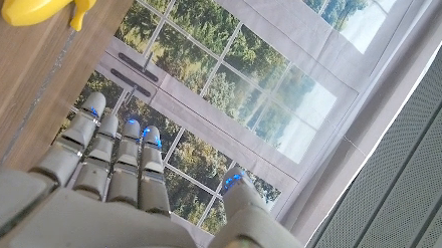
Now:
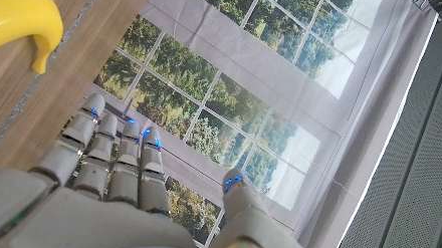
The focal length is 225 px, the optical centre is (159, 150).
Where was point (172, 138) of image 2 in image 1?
[189, 92]
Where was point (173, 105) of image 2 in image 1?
[191, 60]
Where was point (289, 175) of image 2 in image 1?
[301, 130]
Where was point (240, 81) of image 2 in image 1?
[261, 34]
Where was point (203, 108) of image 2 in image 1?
[221, 63]
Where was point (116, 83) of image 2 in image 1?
[136, 36]
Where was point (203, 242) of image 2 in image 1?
[214, 189]
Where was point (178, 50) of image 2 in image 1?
[199, 0]
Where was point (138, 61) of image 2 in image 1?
[157, 12]
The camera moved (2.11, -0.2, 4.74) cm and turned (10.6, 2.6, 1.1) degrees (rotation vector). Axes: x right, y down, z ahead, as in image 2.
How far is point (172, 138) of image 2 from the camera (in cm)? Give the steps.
Match in image 1: (189, 92)
Lens distortion: small
Corrected for the turn = (189, 92) rotated by (-10.6, -2.6, -1.1) degrees = (177, 135)
Parallax in x = 177 - 172 = 5 px, too small to triangulate
Depth ≈ 64.7 cm
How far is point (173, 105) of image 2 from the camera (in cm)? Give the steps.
Match in image 1: (191, 60)
Lens distortion: small, but non-square pixels can throw off triangulation
Depth ≈ 65.1 cm
